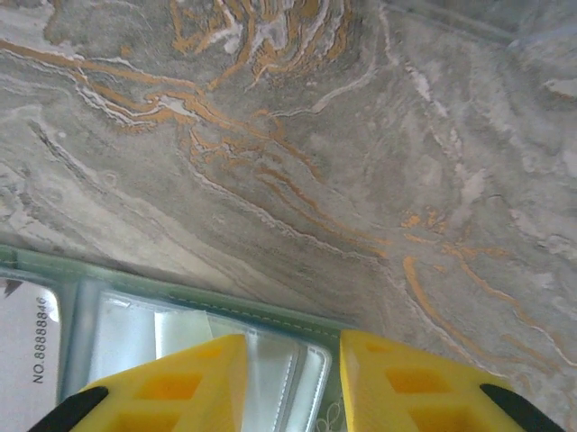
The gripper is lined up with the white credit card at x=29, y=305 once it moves 0.071 m left and 0.010 m up.
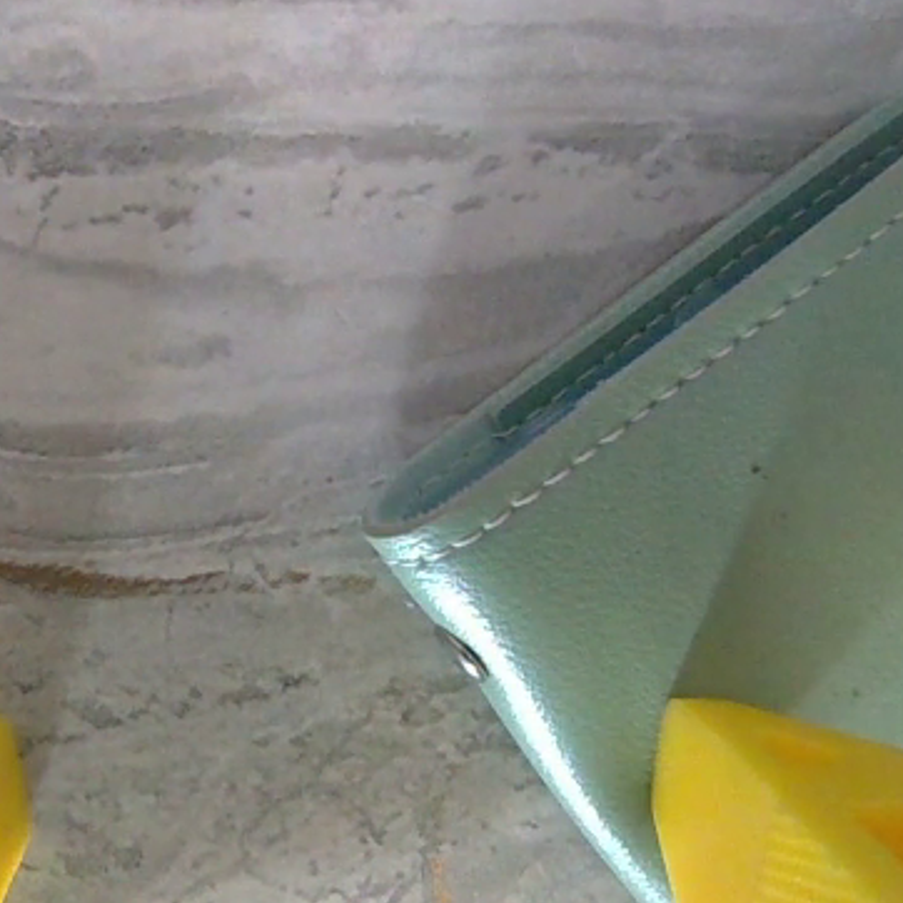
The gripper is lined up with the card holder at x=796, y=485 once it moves 0.042 m right and 0.026 m up.
